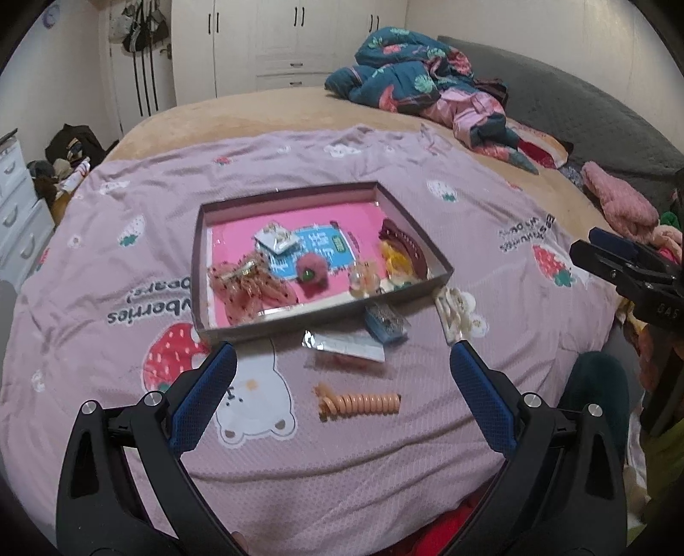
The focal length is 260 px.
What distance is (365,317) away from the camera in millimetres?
278

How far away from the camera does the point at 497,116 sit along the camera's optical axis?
723 mm

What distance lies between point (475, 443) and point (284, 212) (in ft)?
1.35

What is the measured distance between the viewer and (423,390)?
0.23 meters

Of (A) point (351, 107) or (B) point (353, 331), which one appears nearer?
(B) point (353, 331)

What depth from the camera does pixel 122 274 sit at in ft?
0.91

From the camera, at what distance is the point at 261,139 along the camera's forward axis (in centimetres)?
59.0

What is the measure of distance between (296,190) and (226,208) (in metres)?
0.12

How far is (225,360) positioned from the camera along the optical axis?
0.10m

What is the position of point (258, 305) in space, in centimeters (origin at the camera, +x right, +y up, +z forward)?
(-8.8, -3.5, 26.9)

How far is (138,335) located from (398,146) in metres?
0.72

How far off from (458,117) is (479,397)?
3.694 ft

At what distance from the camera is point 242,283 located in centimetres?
26.9

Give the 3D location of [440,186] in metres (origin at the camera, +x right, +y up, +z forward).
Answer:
(0.208, 0.181, 0.509)

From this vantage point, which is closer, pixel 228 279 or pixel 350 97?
pixel 228 279

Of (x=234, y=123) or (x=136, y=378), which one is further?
(x=234, y=123)

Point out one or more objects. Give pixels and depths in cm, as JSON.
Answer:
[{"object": "blanket", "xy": [427, 448], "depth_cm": 19.4}, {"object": "tray", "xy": [324, 314], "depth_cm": 26.0}]

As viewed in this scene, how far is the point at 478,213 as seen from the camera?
46.3 centimetres
